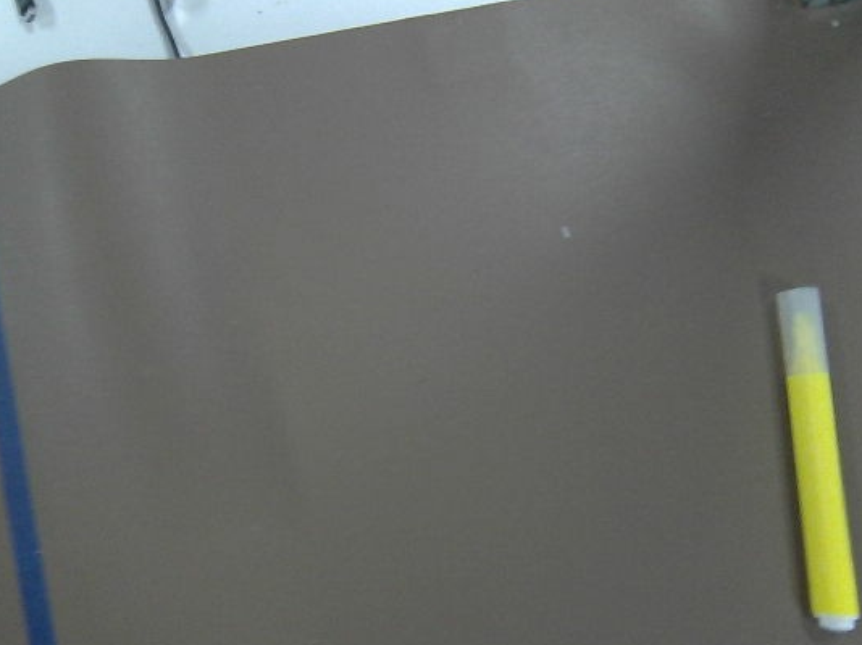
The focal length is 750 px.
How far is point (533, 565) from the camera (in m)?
0.292
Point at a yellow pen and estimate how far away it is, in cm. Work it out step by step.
Position in the image: (809, 381)
Edges: (795, 290), (837, 630)
Apparent size = sqrt((837 - 795)^2 + (630 - 290)^2) = 343 px
Physical size: about 13.7 cm
Depth = focal length * physical size / apparent size = 750 * 13.7 / 343 = 30.0 cm
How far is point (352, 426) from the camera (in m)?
0.300
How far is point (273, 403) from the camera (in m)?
0.301
